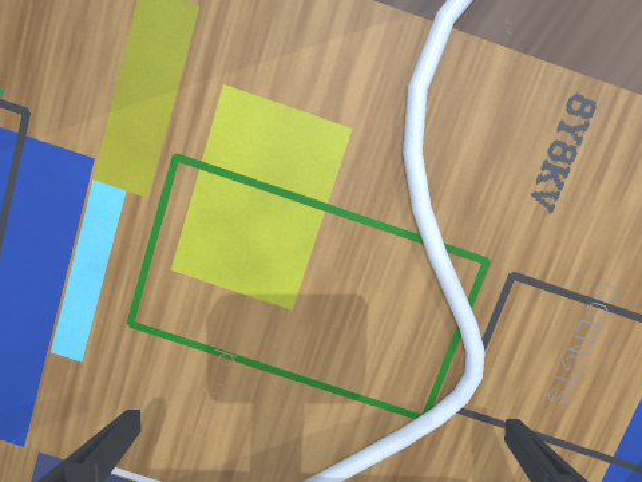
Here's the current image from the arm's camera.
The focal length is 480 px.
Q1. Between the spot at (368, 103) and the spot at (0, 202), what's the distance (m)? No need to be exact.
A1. approximately 0.13 metres

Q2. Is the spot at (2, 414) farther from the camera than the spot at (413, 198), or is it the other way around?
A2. the spot at (2, 414)

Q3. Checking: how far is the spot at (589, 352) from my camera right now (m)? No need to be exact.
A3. approximately 0.16 metres

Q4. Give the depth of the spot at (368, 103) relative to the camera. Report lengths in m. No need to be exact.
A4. approximately 0.15 metres

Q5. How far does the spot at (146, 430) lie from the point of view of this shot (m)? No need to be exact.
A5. approximately 0.18 metres

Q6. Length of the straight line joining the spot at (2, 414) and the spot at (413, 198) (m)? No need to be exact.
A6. approximately 0.17 metres

